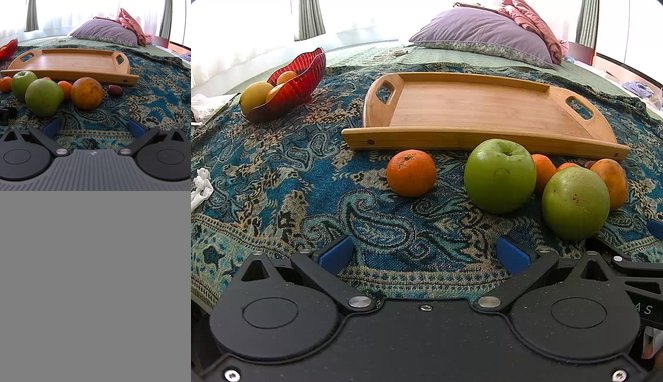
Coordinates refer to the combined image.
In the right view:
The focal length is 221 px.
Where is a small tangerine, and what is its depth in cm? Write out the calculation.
Position in the image: (411, 173)
Edges: (385, 173), (436, 173)
Span in the image = 436 − 385 = 51 px
Physical span ≈ 3.9 cm
Depth = focal length × physical span ÷ span in the image = 221 × 3.9 ÷ 51 = 16.9 cm
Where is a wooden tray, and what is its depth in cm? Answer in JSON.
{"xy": [474, 102], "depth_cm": 31.3}
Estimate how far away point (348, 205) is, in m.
0.170
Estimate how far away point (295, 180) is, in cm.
17.4
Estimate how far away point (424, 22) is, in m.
0.930
